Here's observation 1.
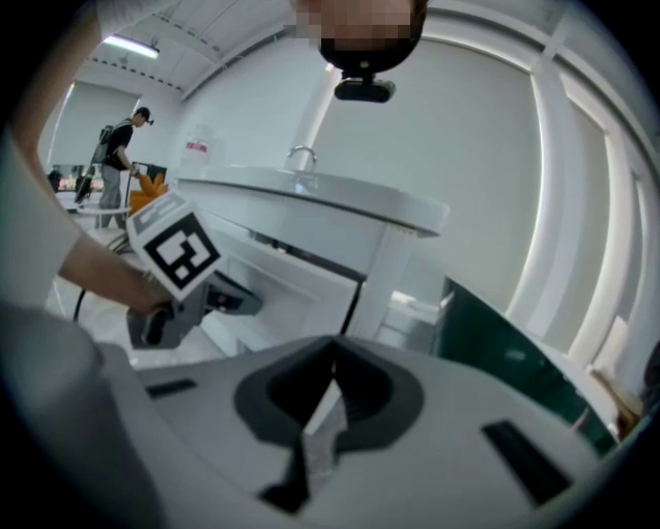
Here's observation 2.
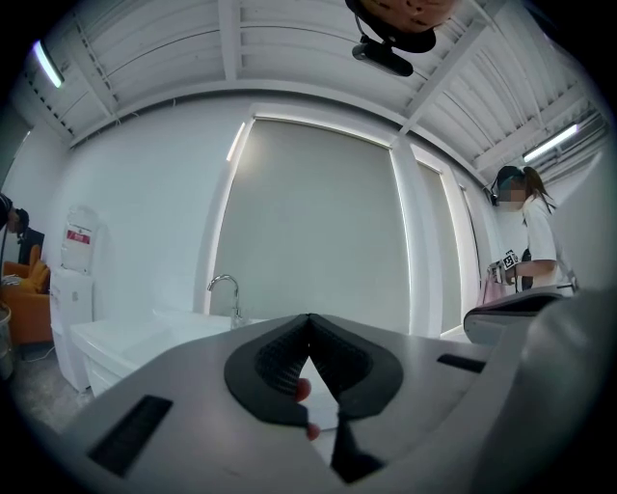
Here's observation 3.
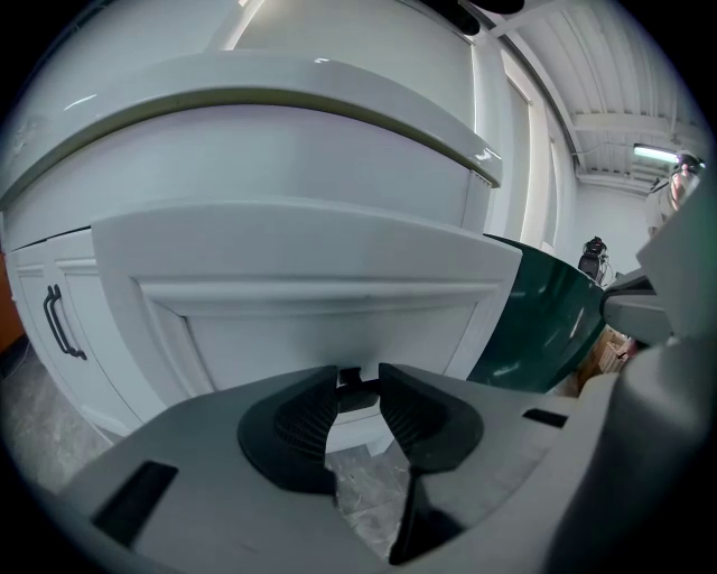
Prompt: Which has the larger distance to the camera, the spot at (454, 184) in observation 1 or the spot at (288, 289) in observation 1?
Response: spot at (454, 184) in observation 1

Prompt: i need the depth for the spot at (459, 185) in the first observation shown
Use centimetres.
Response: 59.7

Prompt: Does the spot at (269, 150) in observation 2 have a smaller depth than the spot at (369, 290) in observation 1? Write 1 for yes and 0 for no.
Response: 0

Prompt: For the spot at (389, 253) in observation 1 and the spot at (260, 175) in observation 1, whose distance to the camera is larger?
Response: spot at (260, 175) in observation 1

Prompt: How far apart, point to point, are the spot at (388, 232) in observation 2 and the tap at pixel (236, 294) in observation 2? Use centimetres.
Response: 113.0

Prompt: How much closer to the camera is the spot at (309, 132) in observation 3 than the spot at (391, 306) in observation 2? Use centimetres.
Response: 85.0

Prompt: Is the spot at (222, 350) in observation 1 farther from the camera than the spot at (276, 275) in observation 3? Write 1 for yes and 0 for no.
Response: 1

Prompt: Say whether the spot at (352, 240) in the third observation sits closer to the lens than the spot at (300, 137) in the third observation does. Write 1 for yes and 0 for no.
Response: 1

